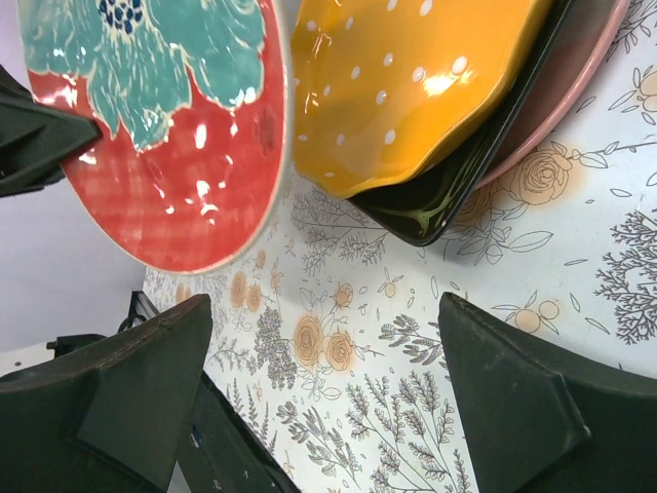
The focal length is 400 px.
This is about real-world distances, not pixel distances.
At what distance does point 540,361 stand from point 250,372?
0.341m

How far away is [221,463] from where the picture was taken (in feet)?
1.366

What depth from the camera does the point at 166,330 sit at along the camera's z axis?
0.106 m

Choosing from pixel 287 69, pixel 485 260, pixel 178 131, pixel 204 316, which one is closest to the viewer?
pixel 204 316

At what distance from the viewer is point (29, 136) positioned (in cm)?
26.6

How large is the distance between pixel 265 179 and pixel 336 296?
131mm

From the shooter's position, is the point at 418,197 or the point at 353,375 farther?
the point at 353,375

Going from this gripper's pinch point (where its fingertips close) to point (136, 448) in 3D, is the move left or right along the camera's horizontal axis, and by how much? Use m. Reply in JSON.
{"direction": "left", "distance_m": 0.042}

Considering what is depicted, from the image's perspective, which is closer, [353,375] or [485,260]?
[485,260]

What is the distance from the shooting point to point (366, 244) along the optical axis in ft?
0.910

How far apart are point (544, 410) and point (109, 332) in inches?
36.69

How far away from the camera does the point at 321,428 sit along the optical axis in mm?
290

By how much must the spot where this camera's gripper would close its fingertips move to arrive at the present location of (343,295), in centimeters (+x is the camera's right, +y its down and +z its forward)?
(1.2, 1.3, 14.2)

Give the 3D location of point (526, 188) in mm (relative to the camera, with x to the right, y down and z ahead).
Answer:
(94, -30, 190)

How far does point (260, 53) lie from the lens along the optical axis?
0.173 m

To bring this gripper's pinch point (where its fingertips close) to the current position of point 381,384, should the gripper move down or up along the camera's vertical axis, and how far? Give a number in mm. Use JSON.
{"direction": "down", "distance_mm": 63}

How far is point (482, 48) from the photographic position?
0.577ft

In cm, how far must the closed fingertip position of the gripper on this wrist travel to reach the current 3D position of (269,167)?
7.4

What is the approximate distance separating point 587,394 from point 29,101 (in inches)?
13.25

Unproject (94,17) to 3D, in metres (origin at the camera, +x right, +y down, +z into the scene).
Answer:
(-0.135, -0.134, 0.230)

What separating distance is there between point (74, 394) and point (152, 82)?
8.05 inches

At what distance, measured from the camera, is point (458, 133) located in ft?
0.576

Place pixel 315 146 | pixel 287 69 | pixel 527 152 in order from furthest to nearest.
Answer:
1. pixel 315 146
2. pixel 527 152
3. pixel 287 69

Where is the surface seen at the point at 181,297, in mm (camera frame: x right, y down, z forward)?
(-221, 69, 601)

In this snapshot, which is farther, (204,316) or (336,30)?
(336,30)

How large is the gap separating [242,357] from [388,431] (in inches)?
8.22

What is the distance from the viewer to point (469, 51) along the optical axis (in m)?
0.183
